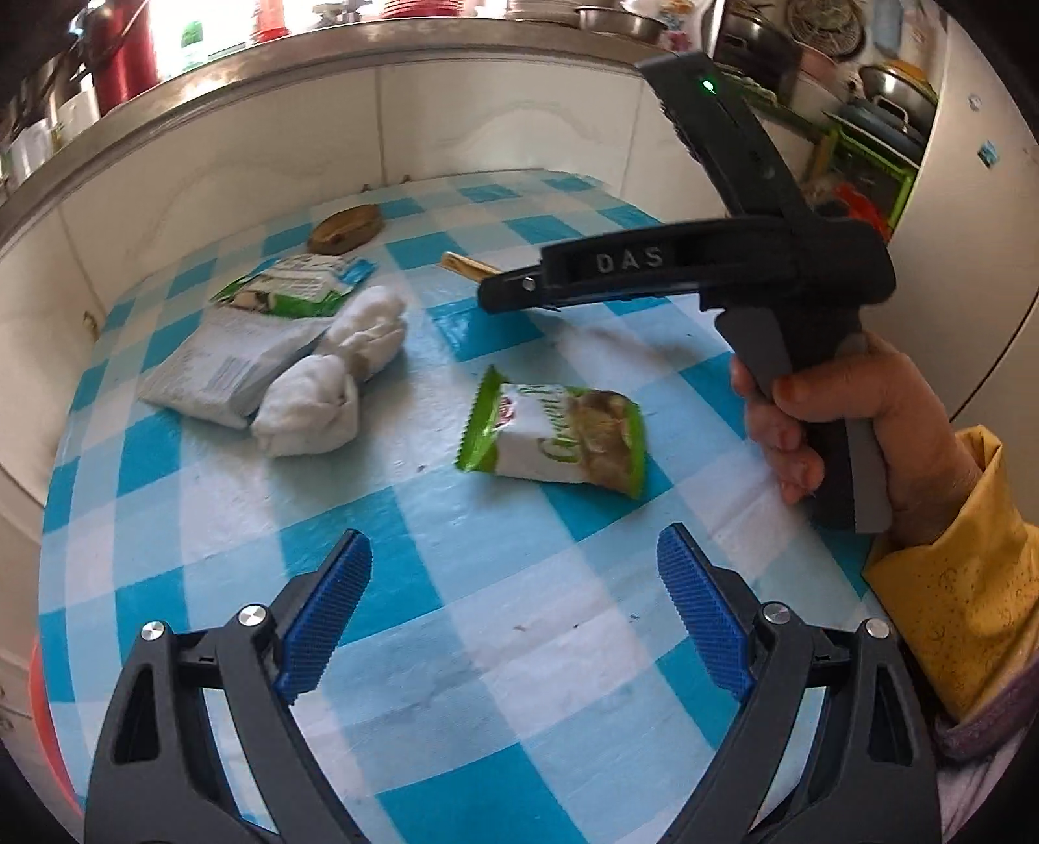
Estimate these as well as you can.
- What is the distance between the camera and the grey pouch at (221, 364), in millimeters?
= 174
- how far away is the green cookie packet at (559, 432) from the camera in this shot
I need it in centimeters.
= 16.0
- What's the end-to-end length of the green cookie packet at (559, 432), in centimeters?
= 8.0
